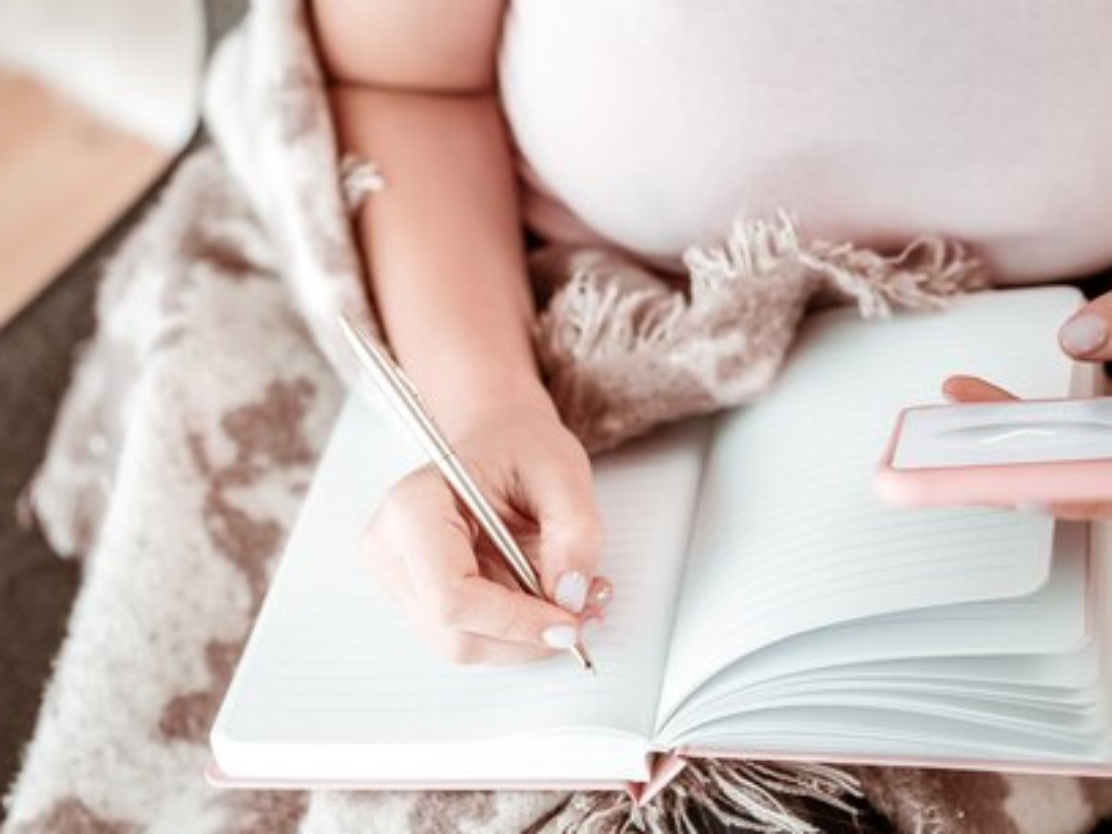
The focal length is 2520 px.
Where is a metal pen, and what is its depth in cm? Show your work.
Position in the image: (446, 460)
Edge pixels: (342, 313), (594, 671)
Apparent span = sqrt((594 - 342)^2 + (671 - 313)^2) = 438 px
Physical span ≈ 13.5 cm
Distance from the camera = focal length * physical span / apparent span = 2520 * 13.5 / 438 = 77.7 cm
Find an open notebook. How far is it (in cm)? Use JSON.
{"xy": [728, 600], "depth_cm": 78.6}
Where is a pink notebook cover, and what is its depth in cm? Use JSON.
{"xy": [689, 756], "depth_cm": 77.5}
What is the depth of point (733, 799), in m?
0.80
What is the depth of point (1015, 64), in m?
0.81
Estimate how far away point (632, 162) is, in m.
0.85
